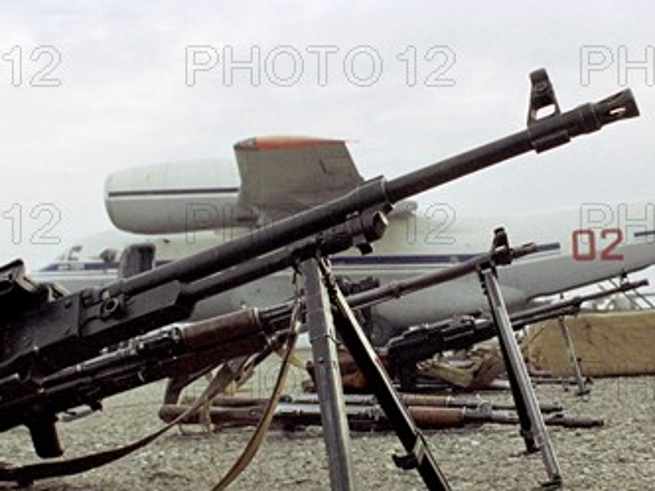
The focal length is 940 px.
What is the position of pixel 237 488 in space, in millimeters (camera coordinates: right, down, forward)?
(-363, 986, 3843)

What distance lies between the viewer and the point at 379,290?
14.7ft

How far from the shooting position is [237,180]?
44.9 feet

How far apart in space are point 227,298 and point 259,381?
3411mm

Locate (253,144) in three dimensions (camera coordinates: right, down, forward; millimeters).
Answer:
(-931, -1271, 12057)

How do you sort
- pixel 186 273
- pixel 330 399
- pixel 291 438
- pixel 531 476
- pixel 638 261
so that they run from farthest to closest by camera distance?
pixel 638 261
pixel 291 438
pixel 531 476
pixel 186 273
pixel 330 399

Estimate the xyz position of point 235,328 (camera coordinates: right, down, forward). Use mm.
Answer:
(-265, 241, 2756)

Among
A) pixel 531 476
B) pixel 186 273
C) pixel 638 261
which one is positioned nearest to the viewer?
pixel 186 273

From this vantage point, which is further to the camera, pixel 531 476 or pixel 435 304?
pixel 435 304

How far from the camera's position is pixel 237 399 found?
5610 millimetres

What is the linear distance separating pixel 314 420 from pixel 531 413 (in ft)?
5.58

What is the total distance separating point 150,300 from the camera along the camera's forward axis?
8.78ft

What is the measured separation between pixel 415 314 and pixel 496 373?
710cm

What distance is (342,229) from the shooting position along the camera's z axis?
2.41 metres

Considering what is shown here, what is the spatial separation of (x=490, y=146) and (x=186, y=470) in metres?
2.71

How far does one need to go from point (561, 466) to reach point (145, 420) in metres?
3.68

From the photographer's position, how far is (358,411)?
16.6 feet

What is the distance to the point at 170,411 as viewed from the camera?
17.0 feet

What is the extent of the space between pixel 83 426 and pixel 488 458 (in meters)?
3.41

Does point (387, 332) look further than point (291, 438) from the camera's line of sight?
Yes

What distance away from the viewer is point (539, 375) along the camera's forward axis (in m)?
8.29

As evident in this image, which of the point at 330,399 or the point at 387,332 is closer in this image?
the point at 330,399

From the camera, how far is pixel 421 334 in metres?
6.00
